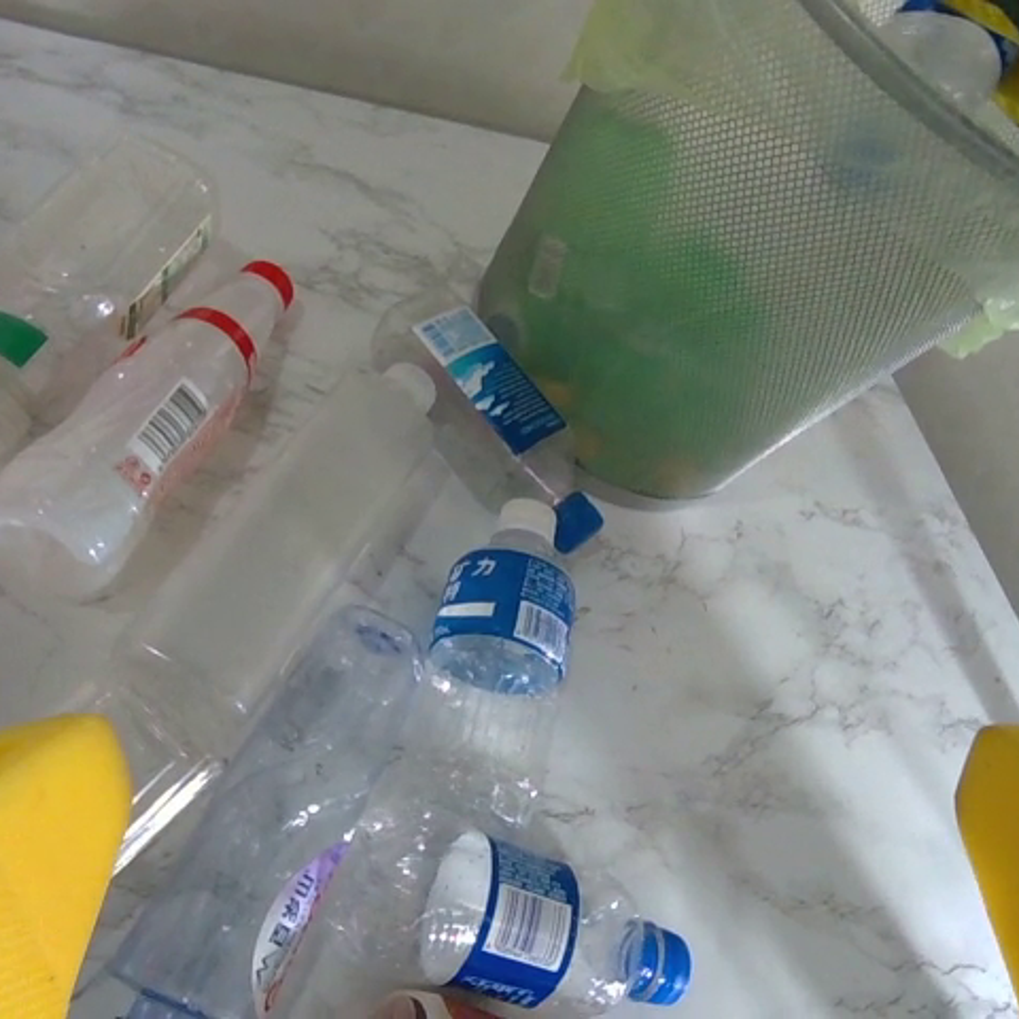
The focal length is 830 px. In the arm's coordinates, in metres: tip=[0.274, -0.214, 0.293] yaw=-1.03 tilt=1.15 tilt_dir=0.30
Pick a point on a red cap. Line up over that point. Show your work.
Red cap: at (270, 270)
Spot straight below the gripper: (197, 934)
Offset right in the picture ≈ -0.033 m (measured in the arm's xy plane; from this camera angle, the point appears right of the landing spot)
Offset up in the picture ≈ 0.310 m
Picture right, in the arm's axes = (cos(yaw), sin(yaw)) = (cos(-1.03), sin(-1.03)) = (0.515, -0.857)
Picture up, in the arm's axes = (-sin(yaw), cos(yaw)) = (0.857, 0.515)
Move = offset right * picture right + offset up * picture up = -0.033 * (0.515, -0.857) + 0.310 * (0.857, 0.515) = (0.249, 0.188) m
Goal = tip + move = (0.274, -0.214) + (0.249, 0.188) = (0.523, -0.026) m
Length of the move = sqrt(0.249^2 + 0.188^2) = 0.312 m
Lined up before the move (within 0.02 m)? 0.312 >= 0.02, so no
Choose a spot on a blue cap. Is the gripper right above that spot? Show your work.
Blue cap: at (576, 514)
Spot straight below the gripper: (197, 934)
Offset right in the picture ≈ 0.148 m
Offset up in the picture ≈ 0.212 m
Picture right, in the arm's axes = (cos(yaw), sin(yaw)) = (cos(-1.03), sin(-1.03)) = (0.515, -0.857)
Picture up, in the arm's axes = (-sin(yaw), cos(yaw)) = (0.857, 0.515)
Move = offset right * picture right + offset up * picture up = 0.148 * (0.515, -0.857) + 0.212 * (0.857, 0.515) = (0.258, -0.018) m
Goal = tip + move = (0.274, -0.214) + (0.258, -0.018) = (0.532, -0.232) m
Length of the move = sqrt(0.258^2 + (-0.018)^2) = 0.259 m
Lined up (within 0.02 m)? 0.259 >= 0.02, so no
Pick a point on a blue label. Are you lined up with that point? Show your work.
Blue label: at (521, 956)
Spot straight below the gripper: (197, 934)
Offset right in the picture ≈ 0.115 m
Offset up in the picture ≈ 0.000 m
Picture right, in the arm's axes = (cos(yaw), sin(yaw)) = (cos(-1.03), sin(-1.03)) = (0.515, -0.857)
Picture up, in the arm's axes = (-sin(yaw), cos(yaw)) = (0.857, 0.515)
Move = offset right * picture right + offset up * picture up = 0.115 * (0.515, -0.857) + 0.000 * (0.857, 0.515) = (0.059, -0.099) m
Goal = tip + move = (0.274, -0.214) + (0.059, -0.099) = (0.333, -0.313) m
Length of the move = sqrt(0.059^2 + (-0.099)^2) = 0.115 m
Lined up (within 0.02 m)? 0.115 >= 0.02, so no
